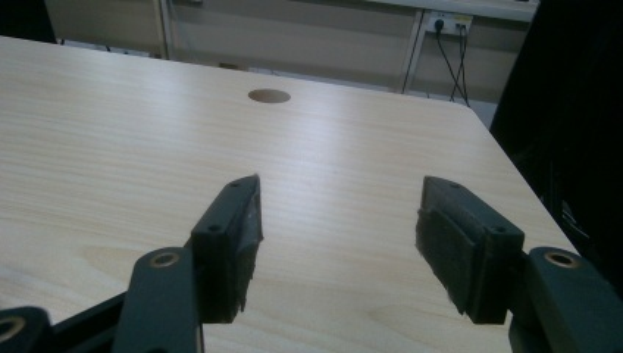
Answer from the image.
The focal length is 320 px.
**In terms of distance to the camera, which is greater: the table at (309,133) or pixel (315,200)? Reply in plain English.**
I think the table at (309,133).

**By how much does the camera's distance to pixel (578,194) exceed its distance to pixel (290,193)? Reply in plain English.**
80.6 cm more distance.

**What's the range from the camera to pixel (174,243)? Reply in plain English.**
The depth is 17.2 cm.

**Which is nearer to the camera, would you say: pixel (363,175) or pixel (222,244)? Reply in plain English.**
Pixel (222,244) is closest.

**How far does pixel (238,155) lie from the point of view of this shot? Reply in plain English.**
It's about 25.6 cm away.

